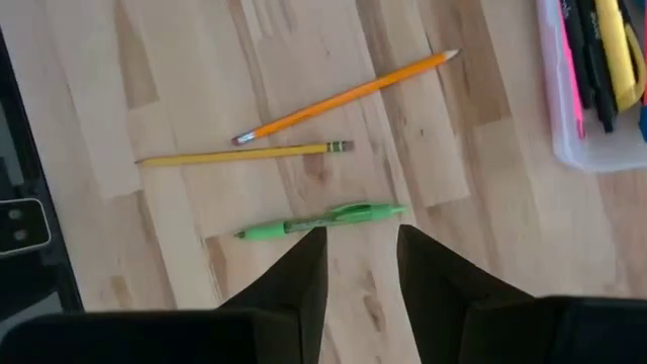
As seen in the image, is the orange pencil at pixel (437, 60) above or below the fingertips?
above
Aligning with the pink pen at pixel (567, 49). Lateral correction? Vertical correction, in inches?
right 6.0, up 2.5
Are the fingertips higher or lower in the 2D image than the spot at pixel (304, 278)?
higher
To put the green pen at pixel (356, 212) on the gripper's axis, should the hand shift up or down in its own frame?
down
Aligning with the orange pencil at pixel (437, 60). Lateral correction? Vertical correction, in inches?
right 2.7, up 2.2
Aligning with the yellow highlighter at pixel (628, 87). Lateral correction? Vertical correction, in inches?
right 7.2, up 1.5
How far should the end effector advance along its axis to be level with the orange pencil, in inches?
6.4
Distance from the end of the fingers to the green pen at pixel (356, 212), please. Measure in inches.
5.7
